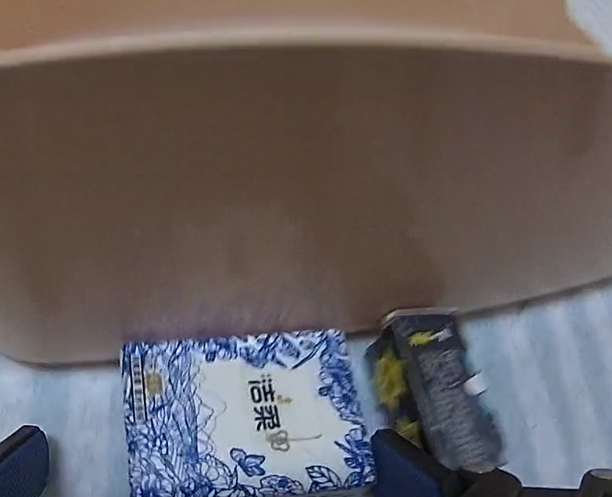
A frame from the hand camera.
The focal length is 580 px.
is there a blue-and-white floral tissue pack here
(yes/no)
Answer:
Yes.
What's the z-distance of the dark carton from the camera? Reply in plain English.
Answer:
The distance between the lens and the dark carton is 0.157 metres.
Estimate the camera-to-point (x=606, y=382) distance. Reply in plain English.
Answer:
From the lens, point (x=606, y=382) is about 0.198 metres away.
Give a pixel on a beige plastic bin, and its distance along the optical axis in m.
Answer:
(x=287, y=176), 0.108 metres
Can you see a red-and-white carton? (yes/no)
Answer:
No.
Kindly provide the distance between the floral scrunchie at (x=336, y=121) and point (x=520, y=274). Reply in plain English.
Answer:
The camera can't see the floral scrunchie from here.
